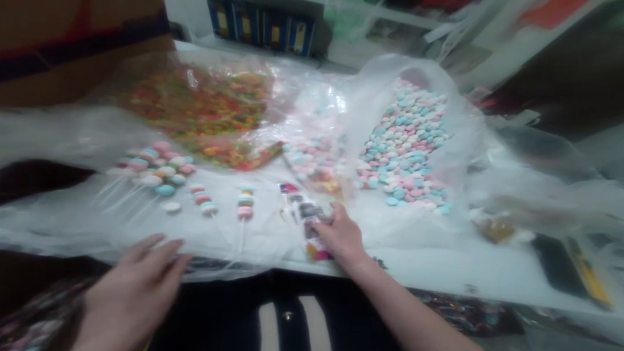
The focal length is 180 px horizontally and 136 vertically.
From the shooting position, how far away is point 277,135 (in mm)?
469

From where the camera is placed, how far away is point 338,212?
349mm

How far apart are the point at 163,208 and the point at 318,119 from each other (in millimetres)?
434

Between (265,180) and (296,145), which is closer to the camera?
(265,180)

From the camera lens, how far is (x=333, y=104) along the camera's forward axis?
0.435 meters

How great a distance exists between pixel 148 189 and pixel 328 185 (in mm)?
373

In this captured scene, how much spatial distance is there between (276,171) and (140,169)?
270 millimetres

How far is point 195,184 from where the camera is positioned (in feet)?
1.290

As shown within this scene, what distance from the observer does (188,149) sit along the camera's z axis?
0.421 m

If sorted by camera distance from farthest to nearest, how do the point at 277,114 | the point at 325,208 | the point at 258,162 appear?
the point at 277,114 → the point at 258,162 → the point at 325,208

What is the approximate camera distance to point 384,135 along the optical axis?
0.570m

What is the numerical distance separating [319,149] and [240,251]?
34.9 cm

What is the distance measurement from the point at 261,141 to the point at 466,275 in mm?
582

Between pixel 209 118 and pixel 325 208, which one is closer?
pixel 325 208

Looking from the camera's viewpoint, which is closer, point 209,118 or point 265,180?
point 265,180

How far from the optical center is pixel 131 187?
0.344 meters

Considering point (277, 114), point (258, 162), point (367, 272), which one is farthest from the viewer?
point (277, 114)

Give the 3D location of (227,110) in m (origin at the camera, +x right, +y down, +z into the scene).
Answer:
(-0.258, -0.260, 0.558)

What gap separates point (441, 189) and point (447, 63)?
1019 millimetres

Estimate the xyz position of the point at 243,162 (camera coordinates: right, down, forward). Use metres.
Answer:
(-0.162, -0.039, 0.430)

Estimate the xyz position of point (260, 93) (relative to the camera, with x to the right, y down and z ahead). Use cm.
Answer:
(-15.5, -32.5, 56.0)

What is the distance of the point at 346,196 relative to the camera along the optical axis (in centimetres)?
42.1

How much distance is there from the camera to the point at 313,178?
0.445 m
